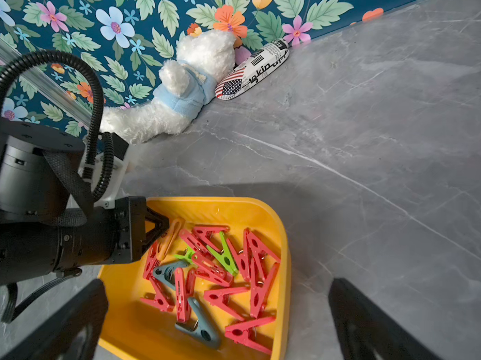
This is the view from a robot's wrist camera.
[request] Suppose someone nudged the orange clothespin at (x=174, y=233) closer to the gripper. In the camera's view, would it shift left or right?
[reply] Right.
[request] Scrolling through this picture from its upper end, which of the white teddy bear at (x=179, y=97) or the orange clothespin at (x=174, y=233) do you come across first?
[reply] The white teddy bear.
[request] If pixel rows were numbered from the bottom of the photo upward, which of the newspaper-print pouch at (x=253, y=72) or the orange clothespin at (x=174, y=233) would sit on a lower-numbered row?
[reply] The orange clothespin.
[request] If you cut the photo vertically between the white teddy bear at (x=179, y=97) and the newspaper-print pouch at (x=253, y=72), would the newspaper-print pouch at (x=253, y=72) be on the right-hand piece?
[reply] Yes.
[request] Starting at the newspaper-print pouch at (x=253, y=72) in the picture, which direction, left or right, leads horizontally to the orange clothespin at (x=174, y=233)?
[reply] Left.
